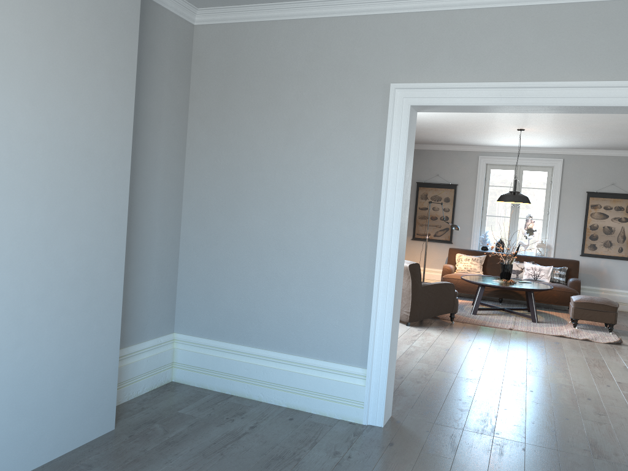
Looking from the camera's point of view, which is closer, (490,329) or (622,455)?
(622,455)

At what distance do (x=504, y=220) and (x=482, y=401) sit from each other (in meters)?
6.51

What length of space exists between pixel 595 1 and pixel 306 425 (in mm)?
3017

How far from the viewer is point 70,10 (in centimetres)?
262

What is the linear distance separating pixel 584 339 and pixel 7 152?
6.63m

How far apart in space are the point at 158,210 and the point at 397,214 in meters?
1.66

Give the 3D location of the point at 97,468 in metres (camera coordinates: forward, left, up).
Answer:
(2.72, 1.08, -1.18)

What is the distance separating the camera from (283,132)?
376 centimetres

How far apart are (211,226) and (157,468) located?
174 cm

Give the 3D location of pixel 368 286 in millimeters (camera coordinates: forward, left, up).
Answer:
(3551, -358, -353)

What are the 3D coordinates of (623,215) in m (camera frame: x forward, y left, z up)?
(9.31, -5.29, 0.28)

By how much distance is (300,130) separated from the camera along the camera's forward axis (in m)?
3.71

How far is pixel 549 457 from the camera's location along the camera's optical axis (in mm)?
3259

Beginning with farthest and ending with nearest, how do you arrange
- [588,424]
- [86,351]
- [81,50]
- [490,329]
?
1. [490,329]
2. [588,424]
3. [86,351]
4. [81,50]

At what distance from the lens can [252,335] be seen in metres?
3.87

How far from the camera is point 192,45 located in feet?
13.2

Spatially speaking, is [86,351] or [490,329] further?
[490,329]

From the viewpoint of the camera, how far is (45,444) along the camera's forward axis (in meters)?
2.72

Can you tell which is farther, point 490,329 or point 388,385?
point 490,329

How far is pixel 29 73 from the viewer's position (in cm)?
245

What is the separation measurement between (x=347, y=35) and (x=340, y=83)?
32cm

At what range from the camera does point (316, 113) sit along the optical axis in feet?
12.0

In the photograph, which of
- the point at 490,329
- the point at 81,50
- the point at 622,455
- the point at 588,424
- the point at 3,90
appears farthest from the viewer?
the point at 490,329
